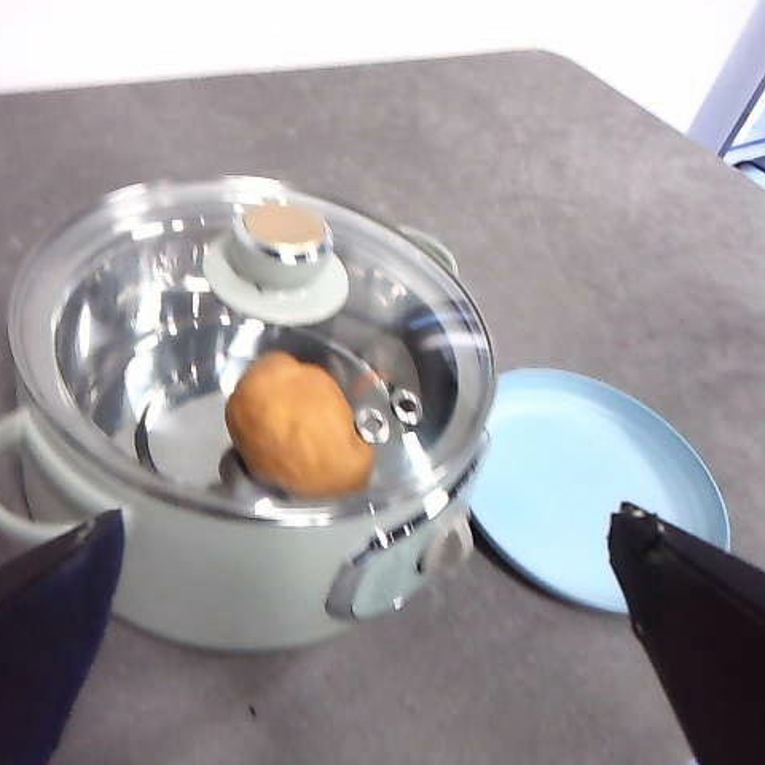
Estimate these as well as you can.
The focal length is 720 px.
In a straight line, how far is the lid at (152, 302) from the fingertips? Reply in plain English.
The gap from the gripper tips to the lid at (152, 302) is around 33.1 cm.
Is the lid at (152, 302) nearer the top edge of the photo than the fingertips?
Yep.
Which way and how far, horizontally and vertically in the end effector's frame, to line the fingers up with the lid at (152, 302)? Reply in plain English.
The in-plane displacement from the gripper axis to the lid at (152, 302) amounts to 12.9 cm left and 3.3 cm down.
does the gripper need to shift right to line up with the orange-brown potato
Nope
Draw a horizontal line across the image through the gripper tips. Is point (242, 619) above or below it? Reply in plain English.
In the image, point (242, 619) is below the gripper tips.
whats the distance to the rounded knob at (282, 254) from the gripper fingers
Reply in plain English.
Right now, the rounded knob at (282, 254) is 21.0 cm from the gripper tips.
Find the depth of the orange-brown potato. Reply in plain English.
In this image, the depth of the orange-brown potato is roughly 38.4 cm.
